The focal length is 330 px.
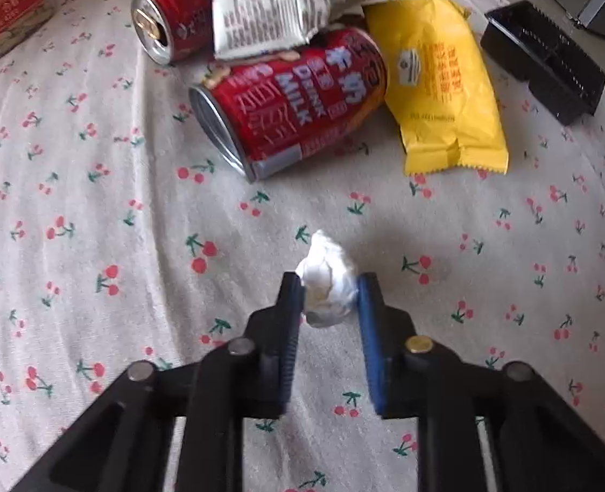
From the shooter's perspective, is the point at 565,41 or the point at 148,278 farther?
the point at 565,41

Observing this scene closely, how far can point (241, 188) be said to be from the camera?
152mm

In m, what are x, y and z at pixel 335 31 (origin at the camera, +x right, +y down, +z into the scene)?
(0.014, -0.100, 0.131)

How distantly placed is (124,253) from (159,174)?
41 mm

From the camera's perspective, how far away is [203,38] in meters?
0.153

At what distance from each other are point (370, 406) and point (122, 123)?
0.599ft

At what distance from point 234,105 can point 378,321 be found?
0.089m

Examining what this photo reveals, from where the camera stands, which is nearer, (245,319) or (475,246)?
(245,319)

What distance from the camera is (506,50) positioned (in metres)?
0.184

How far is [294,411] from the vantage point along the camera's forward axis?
4.87 inches

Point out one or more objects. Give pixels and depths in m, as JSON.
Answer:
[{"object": "yellow wrapper", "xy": [442, 88], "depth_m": 0.154}, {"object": "crumpled white paper ball", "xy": [325, 285], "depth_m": 0.124}]

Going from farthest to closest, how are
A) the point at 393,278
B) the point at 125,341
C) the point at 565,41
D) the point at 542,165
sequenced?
1. the point at 565,41
2. the point at 542,165
3. the point at 393,278
4. the point at 125,341

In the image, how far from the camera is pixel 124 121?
0.151 meters

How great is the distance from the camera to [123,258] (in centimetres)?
13.2

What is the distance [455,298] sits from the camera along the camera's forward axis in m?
0.145

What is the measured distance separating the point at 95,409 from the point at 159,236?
0.090m

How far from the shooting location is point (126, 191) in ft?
0.462

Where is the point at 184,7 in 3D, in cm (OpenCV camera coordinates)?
(-6.4, -11.9, 13.0)
